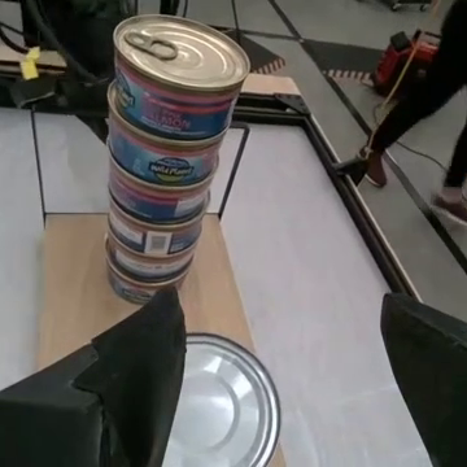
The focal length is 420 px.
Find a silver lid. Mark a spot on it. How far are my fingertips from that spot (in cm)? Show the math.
Where the fingertips would meet: at (289, 306), depth ≈ 10.9 cm
Silver lid: at (173, 47), depth ≈ 27.4 cm
Forward = object depth − fingertip depth = 27.4 − 10.9 = 16.5 cm
Right of the fingertips ≈ -6.0 cm
Down from the fingertips ≈ -14.1 cm
Straight-line distance = √(forward² + right² + down²) = √(16.5² + (-6.0)² + (-14.1)²) = 22.5 cm
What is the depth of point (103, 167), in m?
0.59
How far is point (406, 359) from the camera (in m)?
0.09
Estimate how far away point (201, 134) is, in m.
0.28
